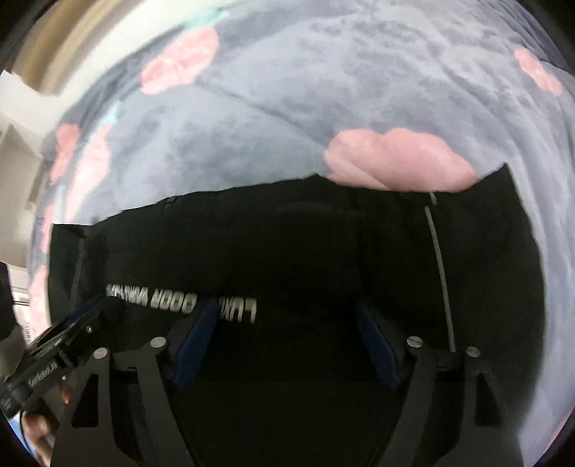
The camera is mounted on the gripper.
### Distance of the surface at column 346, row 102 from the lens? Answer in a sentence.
The surface at column 346, row 102 is at a depth of 18.5 centimetres.

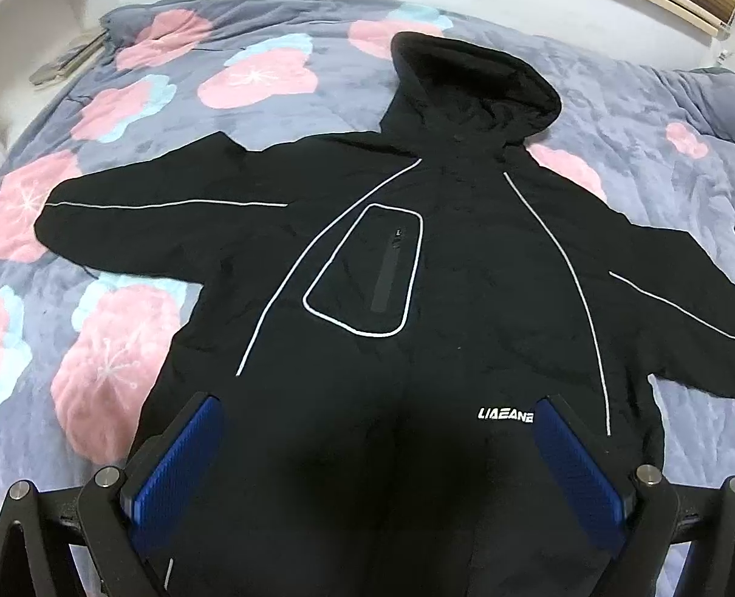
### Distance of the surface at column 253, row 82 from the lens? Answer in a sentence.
The surface at column 253, row 82 is at a depth of 58.5 centimetres.

